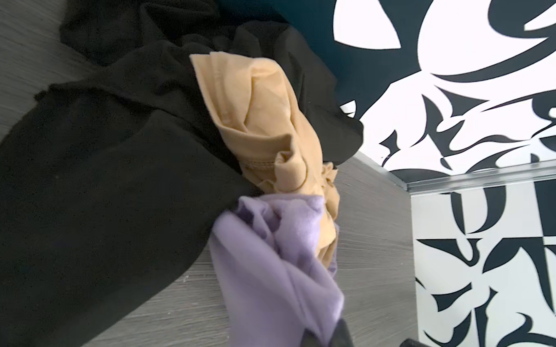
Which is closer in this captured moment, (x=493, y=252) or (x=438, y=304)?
(x=493, y=252)

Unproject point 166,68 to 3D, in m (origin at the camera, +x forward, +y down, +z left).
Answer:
(0.207, -0.068, 0.075)

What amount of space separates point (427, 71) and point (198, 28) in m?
0.291

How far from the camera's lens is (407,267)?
0.647m

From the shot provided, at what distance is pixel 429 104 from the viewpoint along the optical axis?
423 mm

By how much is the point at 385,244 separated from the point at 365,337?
7.49 inches

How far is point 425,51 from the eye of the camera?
32.4cm

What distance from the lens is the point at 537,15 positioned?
10.09 inches

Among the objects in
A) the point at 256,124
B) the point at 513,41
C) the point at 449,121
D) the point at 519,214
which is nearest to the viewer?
the point at 256,124

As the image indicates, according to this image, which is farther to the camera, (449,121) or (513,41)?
(449,121)

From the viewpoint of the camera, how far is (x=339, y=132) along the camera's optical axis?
1.057 feet

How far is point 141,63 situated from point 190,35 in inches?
3.10

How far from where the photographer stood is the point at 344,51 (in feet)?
1.116

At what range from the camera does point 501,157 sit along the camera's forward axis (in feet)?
1.883

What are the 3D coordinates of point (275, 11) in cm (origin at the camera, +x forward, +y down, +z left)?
(30.1, -16.2, 0.0)

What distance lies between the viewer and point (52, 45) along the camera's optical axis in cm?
23.0

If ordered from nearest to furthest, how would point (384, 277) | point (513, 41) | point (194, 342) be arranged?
point (194, 342)
point (513, 41)
point (384, 277)

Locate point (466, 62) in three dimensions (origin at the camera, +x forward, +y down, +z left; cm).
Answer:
(33.1, -13.9, -25.2)

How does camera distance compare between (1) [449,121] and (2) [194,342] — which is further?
(1) [449,121]

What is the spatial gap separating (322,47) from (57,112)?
264mm

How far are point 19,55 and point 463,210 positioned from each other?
850 millimetres

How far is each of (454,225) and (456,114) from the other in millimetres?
389

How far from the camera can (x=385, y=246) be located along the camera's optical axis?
0.574 m
